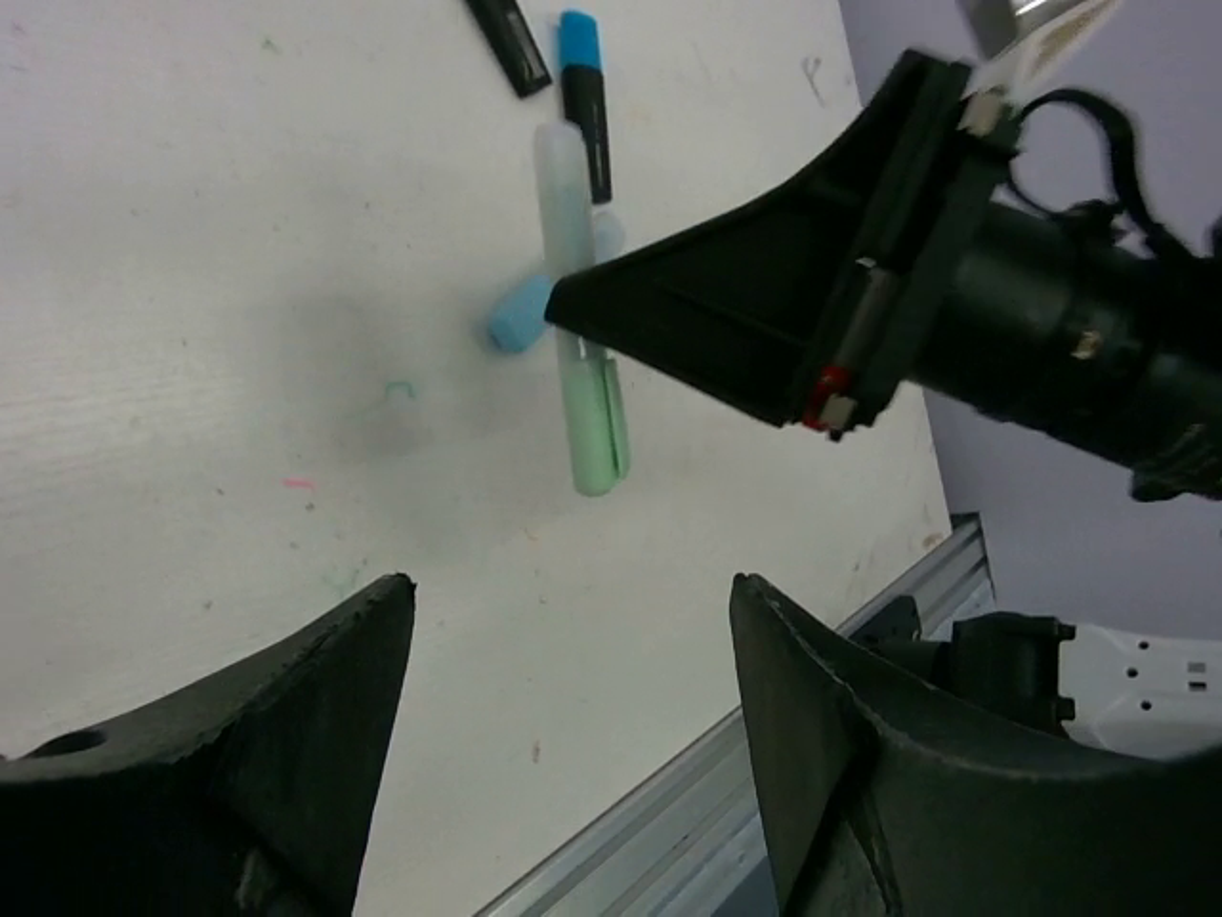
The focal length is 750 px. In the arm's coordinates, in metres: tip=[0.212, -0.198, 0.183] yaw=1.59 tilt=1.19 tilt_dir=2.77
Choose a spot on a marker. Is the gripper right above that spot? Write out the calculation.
Marker: at (583, 94)
Where the gripper would land: (267, 595)
Error right in the image ~ 0.137 m
Error up in the image ~ 0.273 m
Image right, in the arm's axes = (cos(yaw), sin(yaw)) = (cos(1.59), sin(1.59)) = (-0.019, 1.000)
Image up, in the arm's axes = (-sin(yaw), cos(yaw)) = (-1.000, -0.019)
Move = error right * image right + error up * image up = 0.137 * (-0.019, 1.000) + 0.273 * (-1.000, -0.019) = (-0.276, 0.132) m
Target = tip + move = (0.212, -0.198) + (-0.276, 0.132) = (-0.064, -0.066) m
Distance to move = sqrt((-0.276)**2 + 0.132**2) = 0.306 m
Lined up (within 0.02 m)? 0.306 >= 0.02, so no
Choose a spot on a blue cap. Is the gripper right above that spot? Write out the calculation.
Blue cap: at (579, 29)
Where the gripper would land: (267, 595)
Error right in the image ~ 0.131 m
Error up in the image ~ 0.309 m
Image right, in the arm's axes = (cos(yaw), sin(yaw)) = (cos(1.59), sin(1.59)) = (-0.019, 1.000)
Image up, in the arm's axes = (-sin(yaw), cos(yaw)) = (-1.000, -0.019)
Move = error right * image right + error up * image up = 0.131 * (-0.019, 1.000) + 0.309 * (-1.000, -0.019) = (-0.311, 0.125) m
Target = tip + move = (0.212, -0.198) + (-0.311, 0.125) = (-0.099, -0.073) m
Distance to move = sqrt((-0.311)**2 + 0.125**2) = 0.335 m
Lined up (within 0.02 m)? 0.335 >= 0.02, so no
